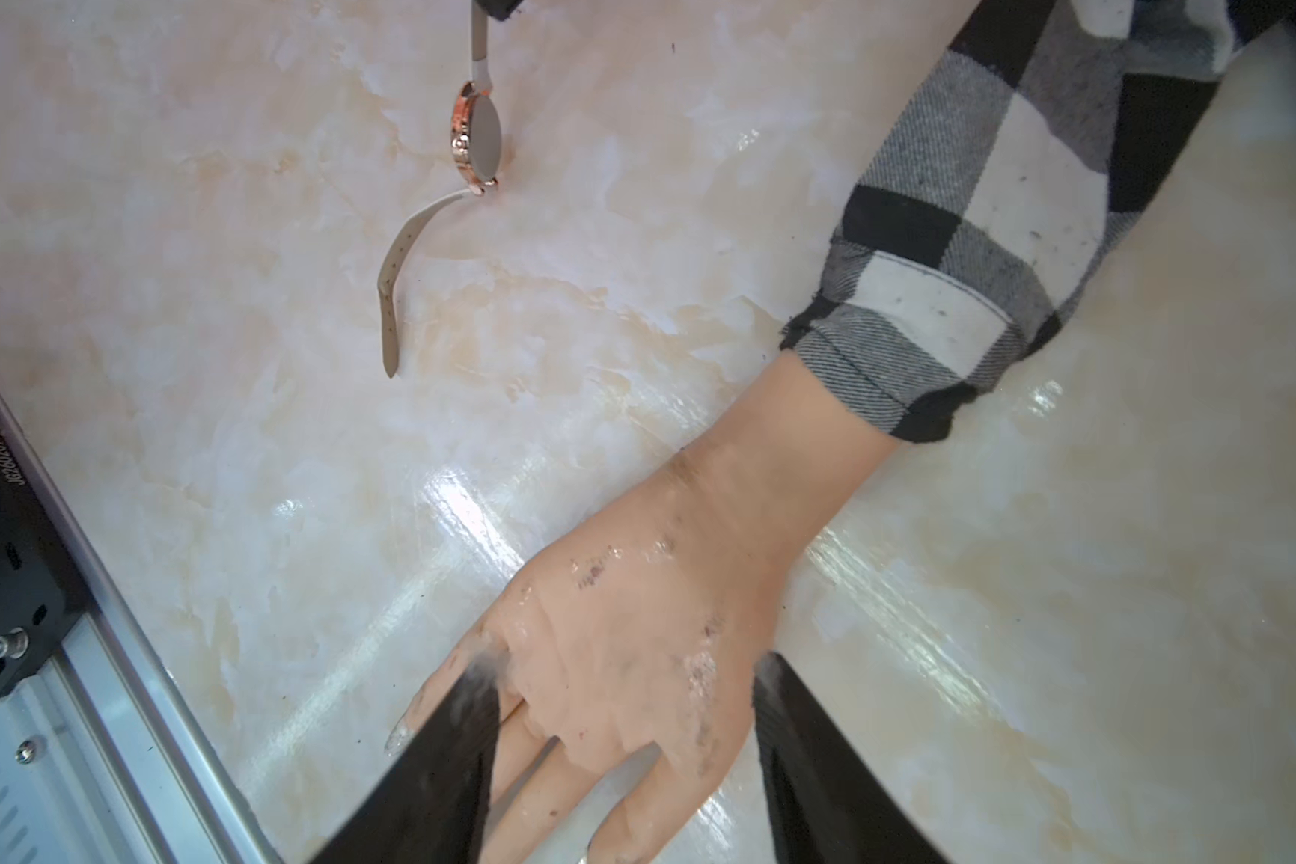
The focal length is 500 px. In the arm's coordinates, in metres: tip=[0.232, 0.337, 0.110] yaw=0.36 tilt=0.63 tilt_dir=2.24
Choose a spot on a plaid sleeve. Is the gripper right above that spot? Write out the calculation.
Plaid sleeve: at (1029, 151)
Where the gripper would land: (658, 617)
Error right in the picture ≈ 0.102 m
Error up in the picture ≈ 0.120 m
Picture right, in the arm's axes = (cos(yaw), sin(yaw)) = (cos(0.36), sin(0.36)) = (0.936, 0.352)
Picture up, in the arm's axes = (-sin(yaw), cos(yaw)) = (-0.352, 0.936)
Move = error right × picture right + error up × picture up = 0.102 × (0.936, 0.352) + 0.120 × (-0.352, 0.936) = (0.053, 0.148) m
Goal = tip + move = (0.232, 0.337) + (0.053, 0.148) = (0.285, 0.485) m
Length of the move = √(0.053² + 0.148²) = 0.157 m
Lined up (within 0.02 m)? 0.157 ≥ 0.02, so no
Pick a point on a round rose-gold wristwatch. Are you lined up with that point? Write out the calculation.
Round rose-gold wristwatch: at (475, 114)
Where the gripper would land: (658, 617)
Error right in the picture ≈ -0.073 m
Error up in the picture ≈ 0.171 m
Picture right, in the arm's axes = (cos(yaw), sin(yaw)) = (cos(0.36), sin(0.36)) = (0.936, 0.352)
Picture up, in the arm's axes = (-sin(yaw), cos(yaw)) = (-0.352, 0.936)
Move = error right × picture right + error up × picture up = -0.073 × (0.936, 0.352) + 0.171 × (-0.352, 0.936) = (-0.129, 0.134) m
Goal = tip + move = (0.232, 0.337) + (-0.129, 0.134) = (0.103, 0.471) m
Length of the move = √((-0.129)² + 0.134²) = 0.186 m
Lined up (within 0.02 m)? 0.186 ≥ 0.02, so no
